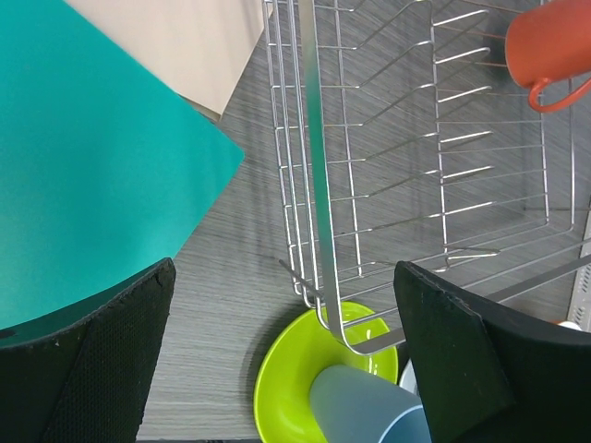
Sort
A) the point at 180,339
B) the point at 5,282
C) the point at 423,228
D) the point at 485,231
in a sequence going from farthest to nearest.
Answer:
the point at 485,231 > the point at 423,228 > the point at 180,339 > the point at 5,282

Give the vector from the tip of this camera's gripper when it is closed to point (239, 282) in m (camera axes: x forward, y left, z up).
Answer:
(0.148, 0.043, -0.030)

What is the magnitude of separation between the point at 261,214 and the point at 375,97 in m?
0.163

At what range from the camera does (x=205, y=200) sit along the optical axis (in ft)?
0.899

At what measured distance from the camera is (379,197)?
35.9 centimetres

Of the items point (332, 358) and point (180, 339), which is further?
point (332, 358)

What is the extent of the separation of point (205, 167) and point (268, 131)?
6.4cm

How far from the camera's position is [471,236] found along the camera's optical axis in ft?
1.386

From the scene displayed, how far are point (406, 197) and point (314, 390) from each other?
0.208 m

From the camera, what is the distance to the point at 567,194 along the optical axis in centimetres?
51.2

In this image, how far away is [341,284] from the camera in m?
0.343

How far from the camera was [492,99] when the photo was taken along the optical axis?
0.428 meters

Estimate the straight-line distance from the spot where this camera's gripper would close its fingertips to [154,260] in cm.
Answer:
14.9

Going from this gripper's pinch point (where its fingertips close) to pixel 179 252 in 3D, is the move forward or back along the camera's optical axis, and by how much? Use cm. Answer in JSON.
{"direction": "forward", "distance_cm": 12.5}

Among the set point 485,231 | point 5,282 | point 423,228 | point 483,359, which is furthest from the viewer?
point 485,231

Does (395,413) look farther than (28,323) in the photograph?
Yes

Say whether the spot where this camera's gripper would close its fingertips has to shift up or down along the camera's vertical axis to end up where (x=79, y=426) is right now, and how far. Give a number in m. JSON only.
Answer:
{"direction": "down", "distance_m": 0.028}

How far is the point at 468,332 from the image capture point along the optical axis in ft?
0.293

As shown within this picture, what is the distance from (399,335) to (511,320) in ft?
0.530

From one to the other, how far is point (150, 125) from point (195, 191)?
5.6 centimetres

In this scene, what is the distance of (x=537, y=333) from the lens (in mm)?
71

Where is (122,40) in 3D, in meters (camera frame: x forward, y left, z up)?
(0.243, 0.118, 0.124)

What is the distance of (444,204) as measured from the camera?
1.295 feet

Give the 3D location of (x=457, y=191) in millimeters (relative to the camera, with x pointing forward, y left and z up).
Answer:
(409, -182, 36)

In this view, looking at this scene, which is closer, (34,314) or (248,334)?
(34,314)

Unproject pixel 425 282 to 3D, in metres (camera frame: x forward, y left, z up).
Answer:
(0.117, -0.042, -0.019)
